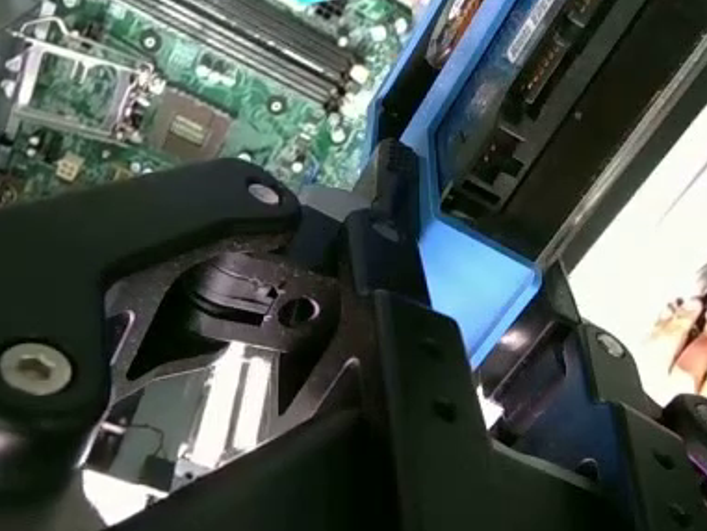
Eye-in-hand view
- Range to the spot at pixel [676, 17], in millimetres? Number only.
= 120
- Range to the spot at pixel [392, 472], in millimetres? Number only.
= 73
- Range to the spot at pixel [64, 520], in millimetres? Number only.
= 70
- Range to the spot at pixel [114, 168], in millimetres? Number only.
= 446
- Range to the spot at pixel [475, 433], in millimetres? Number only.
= 81
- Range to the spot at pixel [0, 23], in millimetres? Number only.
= 370
